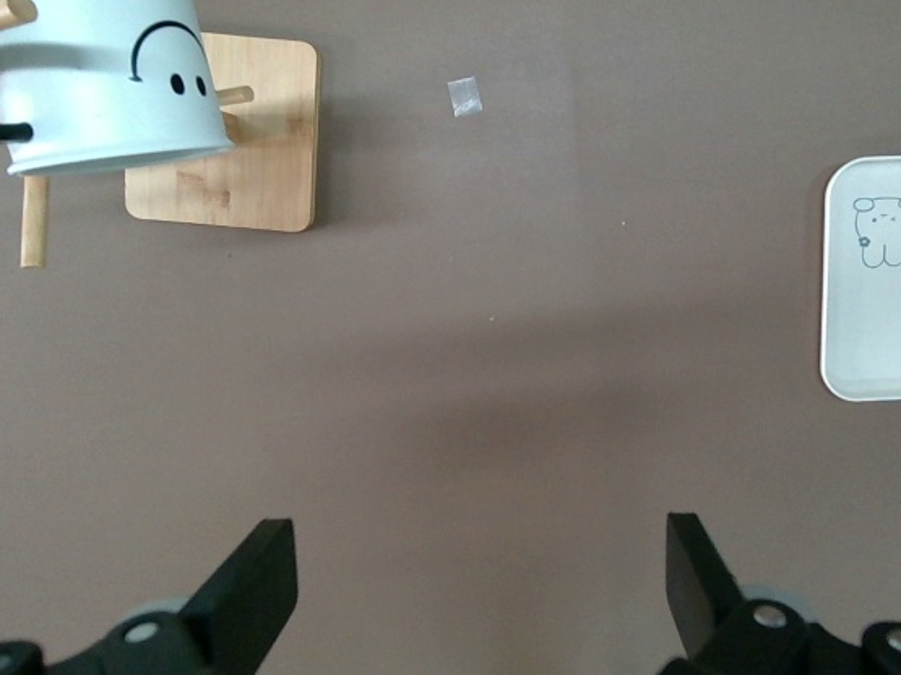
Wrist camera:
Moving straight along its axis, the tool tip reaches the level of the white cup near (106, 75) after 0.111 meters.
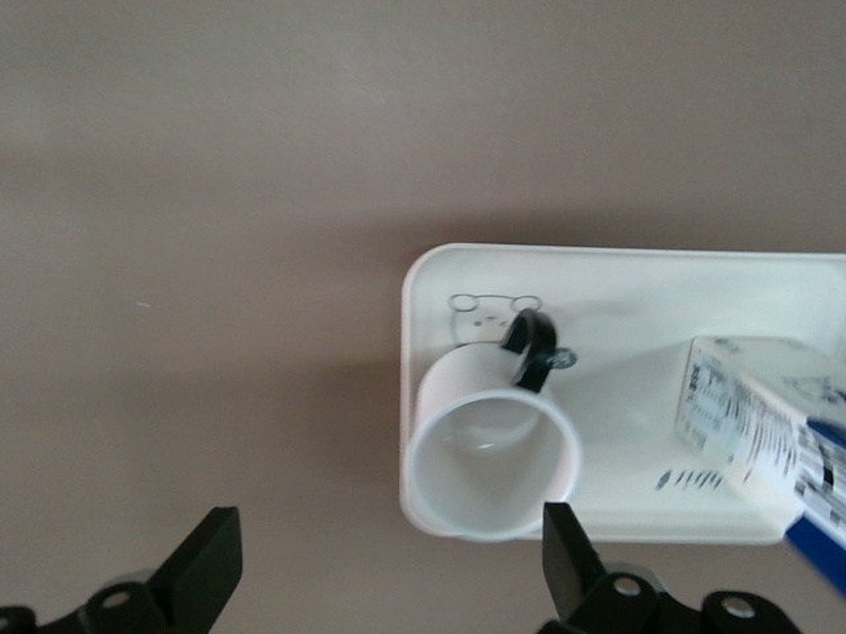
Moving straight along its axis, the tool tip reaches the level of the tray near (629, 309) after 0.179 meters.
